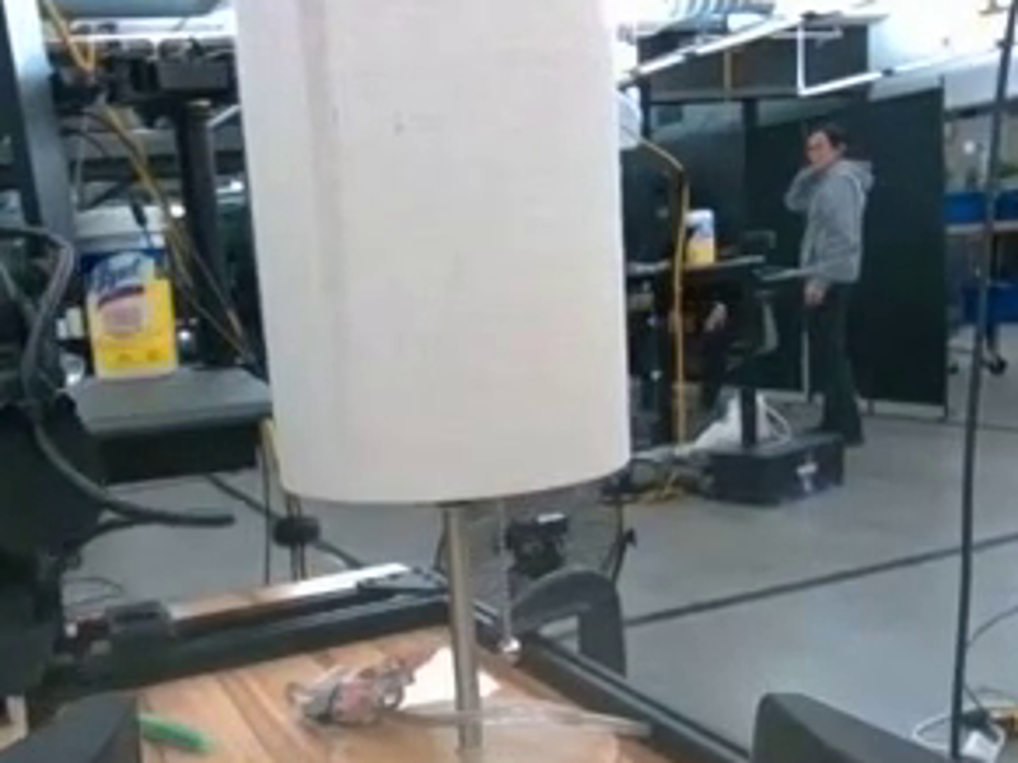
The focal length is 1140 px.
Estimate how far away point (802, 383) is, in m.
5.036
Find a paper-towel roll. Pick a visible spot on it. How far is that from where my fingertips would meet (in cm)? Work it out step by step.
Where the fingertips would meet: pixel (454, 745), depth ≈ 10.9 cm
Paper-towel roll: pixel (432, 106), depth ≈ 39.4 cm
Ahead = object depth - fingertip depth = 39.4 - 10.9 = 28.5 cm
Right of the fingertips ≈ 2.0 cm
Down from the fingertips ≈ -17.4 cm
Total distance = sqrt(ahead^2 + right^2 + down^2) = sqrt(28.5^2 + 2.0^2 + (-17.4)^2) = 33.5 cm
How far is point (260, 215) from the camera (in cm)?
44.0
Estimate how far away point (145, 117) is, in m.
1.353
